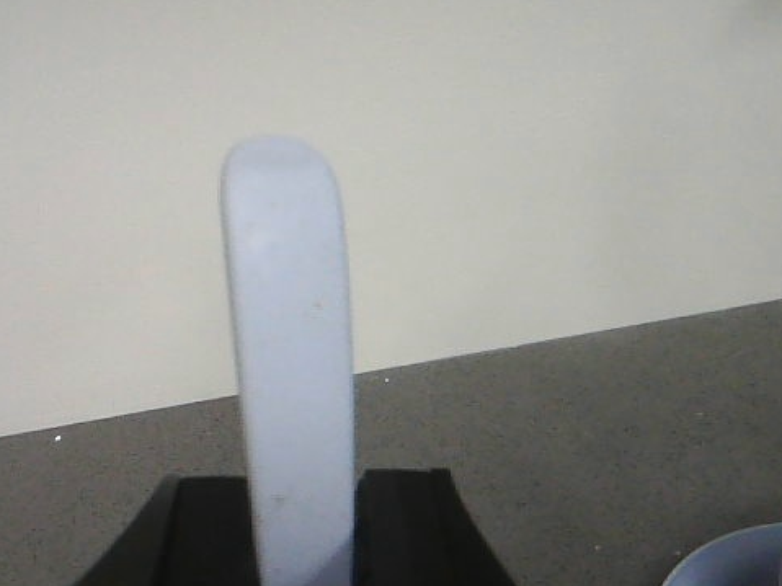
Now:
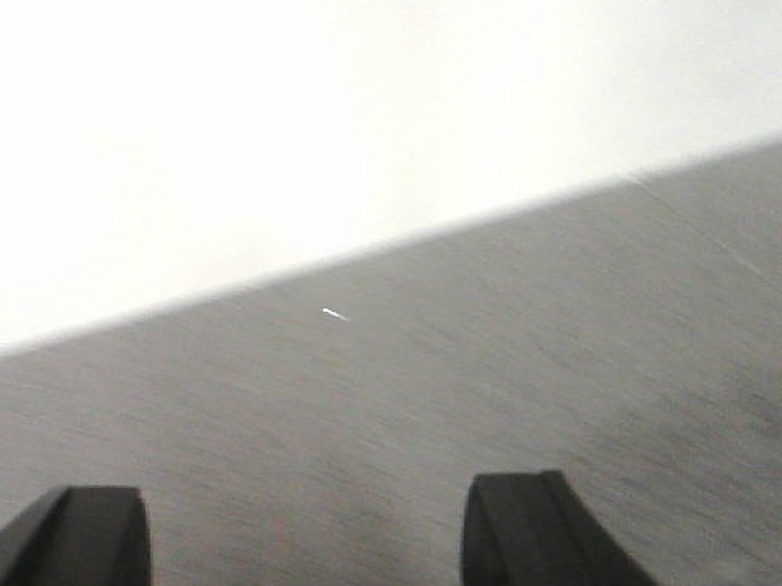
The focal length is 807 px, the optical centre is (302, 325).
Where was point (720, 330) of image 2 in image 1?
out of view
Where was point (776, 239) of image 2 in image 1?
out of view
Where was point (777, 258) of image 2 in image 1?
out of view
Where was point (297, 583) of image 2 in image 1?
[561, 489]
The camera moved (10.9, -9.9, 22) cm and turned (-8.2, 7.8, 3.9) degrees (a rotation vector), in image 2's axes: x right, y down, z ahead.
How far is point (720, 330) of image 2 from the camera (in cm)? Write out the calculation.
In image 1: out of view, so can't triangulate
Depth by eye ~ 48.7 cm
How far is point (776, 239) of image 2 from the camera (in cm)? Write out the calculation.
In image 1: out of view, so can't triangulate
Depth by eye ~ 55.3 cm
